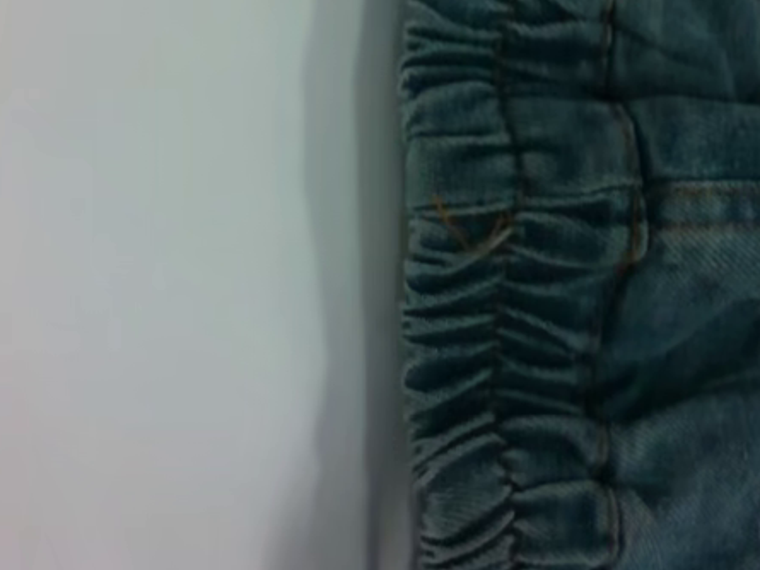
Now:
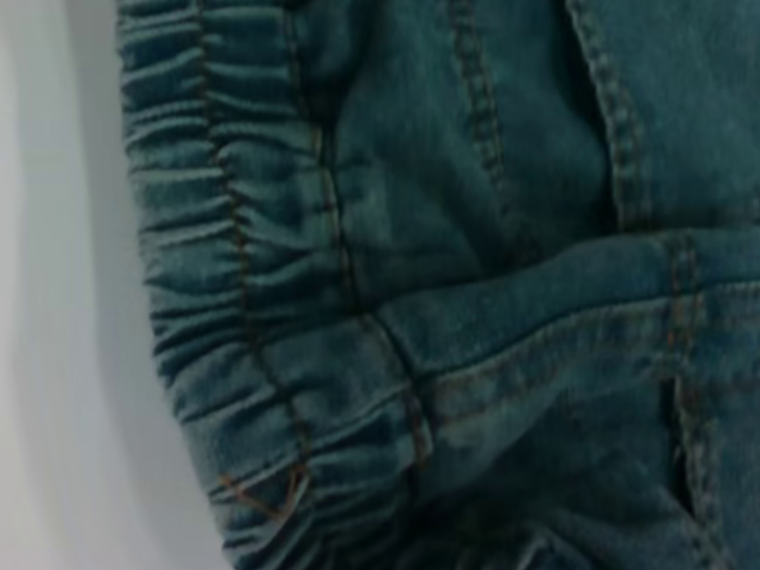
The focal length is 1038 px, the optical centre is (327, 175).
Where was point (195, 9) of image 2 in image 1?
out of view
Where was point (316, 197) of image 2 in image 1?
out of view
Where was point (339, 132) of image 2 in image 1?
out of view
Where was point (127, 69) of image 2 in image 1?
out of view
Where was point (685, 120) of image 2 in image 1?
out of view
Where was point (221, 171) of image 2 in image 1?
out of view
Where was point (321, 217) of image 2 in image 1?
out of view
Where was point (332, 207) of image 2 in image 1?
out of view
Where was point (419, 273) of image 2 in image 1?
[676, 76]
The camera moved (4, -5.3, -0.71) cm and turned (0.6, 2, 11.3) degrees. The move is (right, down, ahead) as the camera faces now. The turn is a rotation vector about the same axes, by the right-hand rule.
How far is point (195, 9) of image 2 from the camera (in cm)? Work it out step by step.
In image 1: out of view, so can't triangulate
Estimated depth ≈ 21.2 cm
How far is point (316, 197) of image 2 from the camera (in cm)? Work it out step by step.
In image 1: out of view, so can't triangulate
Estimated depth ≈ 21.7 cm
